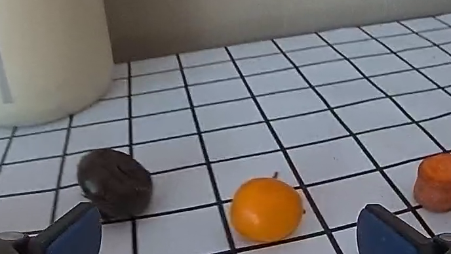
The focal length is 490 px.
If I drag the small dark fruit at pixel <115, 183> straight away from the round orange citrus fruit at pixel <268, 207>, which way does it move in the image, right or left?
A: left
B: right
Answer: A
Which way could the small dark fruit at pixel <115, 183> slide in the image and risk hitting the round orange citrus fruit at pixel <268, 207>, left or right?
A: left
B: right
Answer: B
